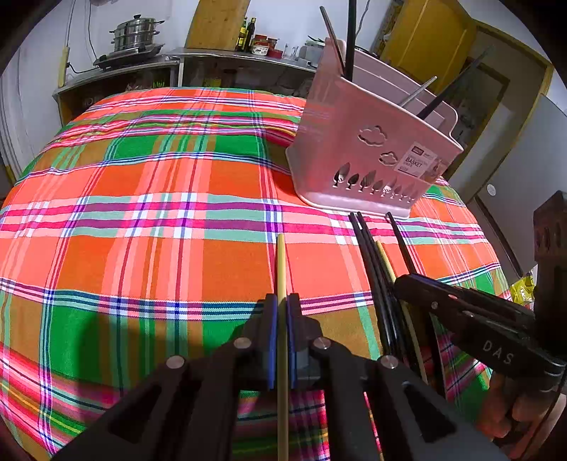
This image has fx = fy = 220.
**Is the spot at (260, 224) further away from the camera than the spot at (200, 121)?
[A] Yes [B] No**
[B] No

**Is the spot at (397, 267) further away from the camera than the spot at (120, 110)?
[A] No [B] Yes**
[A] No

**Is the spot at (144, 321) further away from the camera than the spot at (264, 182)?
[A] No [B] Yes**
[A] No

